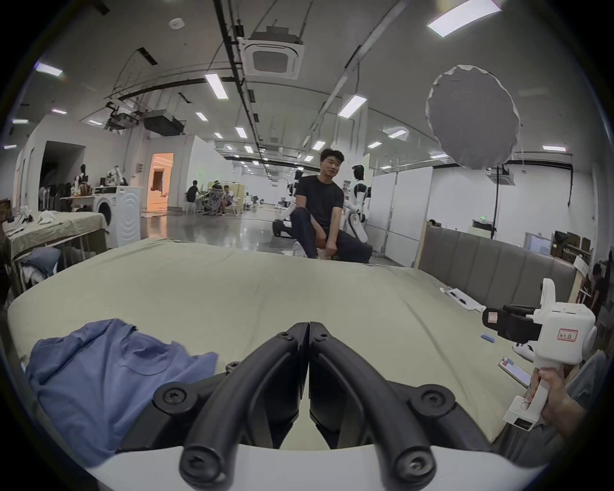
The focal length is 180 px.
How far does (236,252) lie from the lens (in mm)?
992

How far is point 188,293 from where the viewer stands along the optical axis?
0.481 m

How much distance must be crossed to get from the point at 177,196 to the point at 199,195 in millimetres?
1030

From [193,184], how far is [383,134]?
7695 mm

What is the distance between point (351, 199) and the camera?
106.69 inches

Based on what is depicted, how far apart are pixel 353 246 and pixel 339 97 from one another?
6.493 meters

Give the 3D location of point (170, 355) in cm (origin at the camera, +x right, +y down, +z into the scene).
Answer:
(-26.4, 21.1, 24.2)

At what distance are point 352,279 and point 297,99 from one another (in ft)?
23.275

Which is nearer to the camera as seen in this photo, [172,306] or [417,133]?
[172,306]

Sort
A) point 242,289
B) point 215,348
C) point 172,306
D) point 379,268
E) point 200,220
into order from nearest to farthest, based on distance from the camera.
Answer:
point 215,348
point 172,306
point 242,289
point 379,268
point 200,220

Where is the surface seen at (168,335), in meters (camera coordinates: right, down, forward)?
(-0.310, 0.198, 0.295)

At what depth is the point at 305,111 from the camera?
5749 mm

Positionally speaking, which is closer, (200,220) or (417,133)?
(200,220)

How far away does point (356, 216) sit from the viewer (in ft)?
8.985

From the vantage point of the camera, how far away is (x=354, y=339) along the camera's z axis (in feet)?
1.395

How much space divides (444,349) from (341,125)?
698.1cm

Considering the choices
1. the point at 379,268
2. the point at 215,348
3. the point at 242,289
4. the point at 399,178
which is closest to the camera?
the point at 215,348

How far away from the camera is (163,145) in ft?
16.088

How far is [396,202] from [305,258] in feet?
9.724

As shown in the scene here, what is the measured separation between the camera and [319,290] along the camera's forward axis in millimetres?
691

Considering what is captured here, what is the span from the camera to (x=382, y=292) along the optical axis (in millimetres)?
756

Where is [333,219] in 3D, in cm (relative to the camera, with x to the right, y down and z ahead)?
(22.3, -23.6, 154.6)

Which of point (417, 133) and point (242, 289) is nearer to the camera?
point (242, 289)
